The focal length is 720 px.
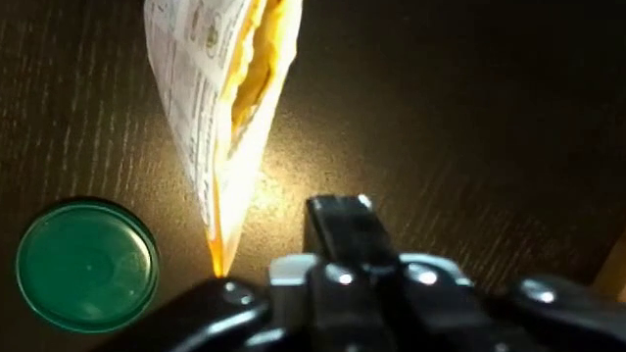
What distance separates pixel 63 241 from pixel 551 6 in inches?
12.13

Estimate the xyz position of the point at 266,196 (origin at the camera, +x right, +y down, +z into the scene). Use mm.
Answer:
(-28, 12, 430)

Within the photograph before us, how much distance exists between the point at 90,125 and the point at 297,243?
0.472ft

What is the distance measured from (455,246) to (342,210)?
12.30 inches

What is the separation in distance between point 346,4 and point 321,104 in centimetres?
5.7

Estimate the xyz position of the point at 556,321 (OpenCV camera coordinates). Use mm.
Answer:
(38, 23, 120)

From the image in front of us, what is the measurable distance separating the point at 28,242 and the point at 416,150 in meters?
0.237

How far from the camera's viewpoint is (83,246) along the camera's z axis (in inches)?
16.50

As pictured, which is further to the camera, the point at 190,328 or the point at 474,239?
the point at 474,239

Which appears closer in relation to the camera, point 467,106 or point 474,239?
point 467,106

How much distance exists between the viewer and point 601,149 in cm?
45.0

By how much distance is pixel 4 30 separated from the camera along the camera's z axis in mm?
373

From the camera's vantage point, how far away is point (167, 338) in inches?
4.21

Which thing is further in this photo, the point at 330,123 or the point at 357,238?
the point at 330,123

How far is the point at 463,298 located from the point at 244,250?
1.068ft

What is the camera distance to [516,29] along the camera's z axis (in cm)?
41.6

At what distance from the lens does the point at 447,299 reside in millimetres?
123

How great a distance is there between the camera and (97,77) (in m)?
0.389

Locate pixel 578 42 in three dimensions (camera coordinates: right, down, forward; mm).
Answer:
(146, -75, 424)

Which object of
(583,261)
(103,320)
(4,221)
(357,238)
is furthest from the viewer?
(583,261)

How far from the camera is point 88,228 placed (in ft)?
1.364

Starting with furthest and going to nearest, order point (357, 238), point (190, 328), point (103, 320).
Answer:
1. point (103, 320)
2. point (357, 238)
3. point (190, 328)

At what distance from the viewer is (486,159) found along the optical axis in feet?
1.451
